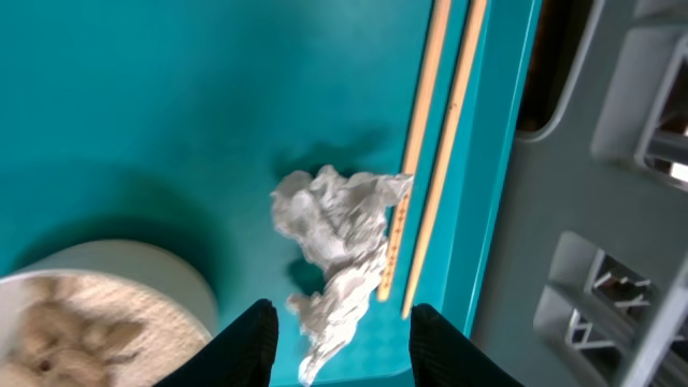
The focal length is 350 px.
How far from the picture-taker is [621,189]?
0.436ft

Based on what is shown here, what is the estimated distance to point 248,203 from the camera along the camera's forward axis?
7.38 inches

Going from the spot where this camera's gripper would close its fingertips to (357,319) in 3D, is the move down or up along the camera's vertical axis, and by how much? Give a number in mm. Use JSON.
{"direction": "down", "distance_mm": 43}

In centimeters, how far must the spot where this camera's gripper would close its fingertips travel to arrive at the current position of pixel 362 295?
11.1

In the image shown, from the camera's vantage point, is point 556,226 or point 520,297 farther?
point 520,297

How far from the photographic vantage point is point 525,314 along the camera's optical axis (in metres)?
0.190

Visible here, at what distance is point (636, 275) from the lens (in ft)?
0.455

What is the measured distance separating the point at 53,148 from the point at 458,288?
9.22 inches

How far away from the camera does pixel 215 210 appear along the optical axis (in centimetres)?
18.6

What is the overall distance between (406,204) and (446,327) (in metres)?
0.121

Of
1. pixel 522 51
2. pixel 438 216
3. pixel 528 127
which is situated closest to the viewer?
pixel 522 51

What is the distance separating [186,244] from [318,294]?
0.082 meters

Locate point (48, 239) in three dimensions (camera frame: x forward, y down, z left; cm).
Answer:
(18.1, 2.3, 15.5)

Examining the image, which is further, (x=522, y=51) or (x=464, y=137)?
(x=464, y=137)

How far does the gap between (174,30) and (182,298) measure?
12.0 centimetres

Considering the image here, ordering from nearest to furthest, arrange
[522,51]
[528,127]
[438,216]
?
[522,51] < [528,127] < [438,216]

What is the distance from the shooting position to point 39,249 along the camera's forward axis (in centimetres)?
18.2

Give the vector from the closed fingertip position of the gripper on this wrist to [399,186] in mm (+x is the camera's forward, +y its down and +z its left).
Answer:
(71, -37, -27)

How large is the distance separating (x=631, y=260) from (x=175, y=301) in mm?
185

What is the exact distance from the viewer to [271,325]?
3.57 inches

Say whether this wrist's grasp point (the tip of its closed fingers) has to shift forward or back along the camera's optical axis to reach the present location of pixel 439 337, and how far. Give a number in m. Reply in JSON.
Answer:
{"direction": "back", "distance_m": 0.023}

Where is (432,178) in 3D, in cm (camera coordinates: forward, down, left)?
(19.4, -0.9, -4.9)

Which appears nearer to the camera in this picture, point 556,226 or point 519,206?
point 556,226

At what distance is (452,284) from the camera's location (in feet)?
0.743

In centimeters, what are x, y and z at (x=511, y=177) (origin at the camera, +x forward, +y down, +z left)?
(19.5, -0.9, -9.3)

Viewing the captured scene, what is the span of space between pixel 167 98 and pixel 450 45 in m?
0.137

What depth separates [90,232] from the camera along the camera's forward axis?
0.182 metres
